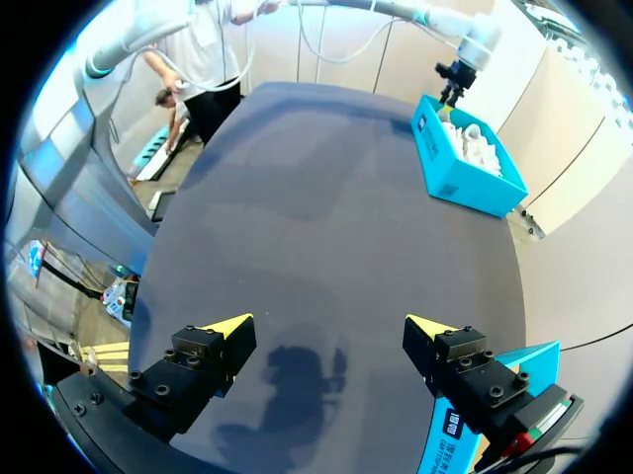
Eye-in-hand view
Answer this for the image: the spot at pixel (202, 131) closer to the camera than the spot at pixel (228, 193)? Return a boolean. false
Which is farther away in this picture, the spot at pixel (231, 371) or the spot at pixel (200, 205)? spot at pixel (200, 205)
In this picture, how far from the camera is the spot at pixel (387, 407)? Use centimetres. Just the number. 27.4
Of the spot at pixel (444, 274) and the spot at pixel (195, 94), which has the smaller depth? spot at pixel (444, 274)
I'm wondering how far the spot at pixel (195, 94) is from the spot at pixel (228, 193). Use centimetres. Just the number. 74.4
